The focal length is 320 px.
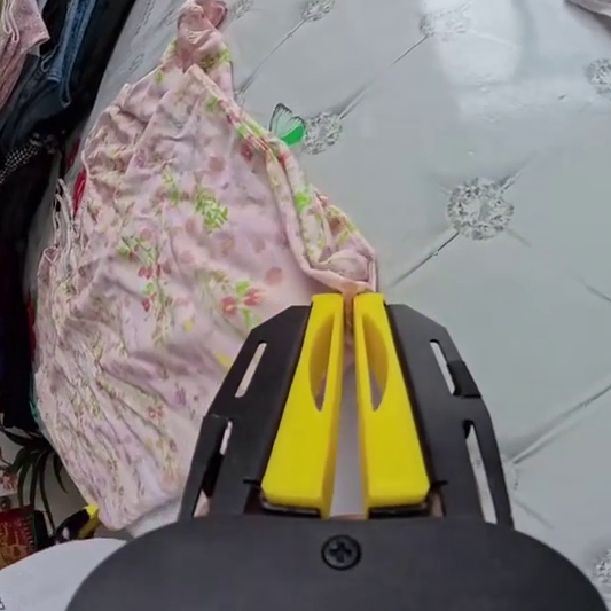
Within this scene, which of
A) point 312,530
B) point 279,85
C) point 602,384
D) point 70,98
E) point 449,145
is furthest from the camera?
point 70,98

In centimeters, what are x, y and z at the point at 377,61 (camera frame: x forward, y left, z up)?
(23.8, -6.2, 22.1)

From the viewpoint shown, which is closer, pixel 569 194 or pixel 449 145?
pixel 569 194

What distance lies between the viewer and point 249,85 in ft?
1.066

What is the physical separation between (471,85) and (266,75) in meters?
0.228

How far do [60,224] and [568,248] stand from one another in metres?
1.058

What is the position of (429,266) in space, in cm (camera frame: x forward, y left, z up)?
(21.5, -8.7, 2.8)

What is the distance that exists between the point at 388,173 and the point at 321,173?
6.1 cm

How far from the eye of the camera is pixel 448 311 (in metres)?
0.207

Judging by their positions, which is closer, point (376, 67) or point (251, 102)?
point (376, 67)

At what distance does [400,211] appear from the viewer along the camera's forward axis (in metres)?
0.228

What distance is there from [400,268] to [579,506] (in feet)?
0.731

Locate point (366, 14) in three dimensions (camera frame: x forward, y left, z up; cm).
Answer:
(24.3, -5.6, 29.5)

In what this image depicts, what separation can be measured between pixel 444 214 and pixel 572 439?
0.181 m

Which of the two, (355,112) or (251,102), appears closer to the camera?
(355,112)

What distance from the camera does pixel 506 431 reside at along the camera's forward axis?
182 mm

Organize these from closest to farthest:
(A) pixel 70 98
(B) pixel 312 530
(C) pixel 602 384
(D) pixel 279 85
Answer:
(B) pixel 312 530
(C) pixel 602 384
(D) pixel 279 85
(A) pixel 70 98

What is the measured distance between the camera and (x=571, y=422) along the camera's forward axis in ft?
0.517

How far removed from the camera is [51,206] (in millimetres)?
839

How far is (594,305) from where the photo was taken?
0.153m

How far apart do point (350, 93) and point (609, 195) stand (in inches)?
8.94

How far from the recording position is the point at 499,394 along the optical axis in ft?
0.609

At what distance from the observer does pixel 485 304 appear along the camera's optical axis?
0.635ft
